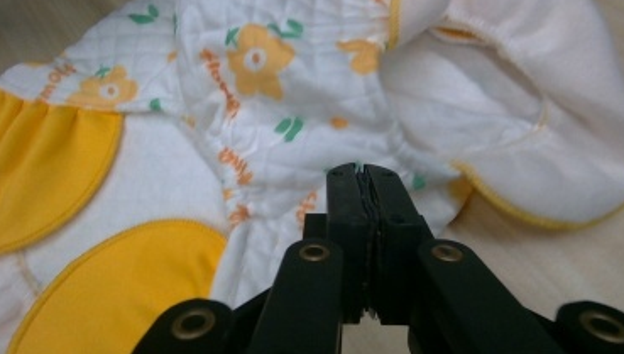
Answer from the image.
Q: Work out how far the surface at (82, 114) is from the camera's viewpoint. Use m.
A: 0.176 m
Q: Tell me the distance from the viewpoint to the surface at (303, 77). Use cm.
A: 10.7 cm
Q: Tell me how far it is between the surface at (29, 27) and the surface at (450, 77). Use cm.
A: 22.2 cm
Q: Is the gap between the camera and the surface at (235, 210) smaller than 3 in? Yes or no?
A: no
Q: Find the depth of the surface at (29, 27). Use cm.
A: 20.3 cm
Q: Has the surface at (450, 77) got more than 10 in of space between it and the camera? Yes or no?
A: no
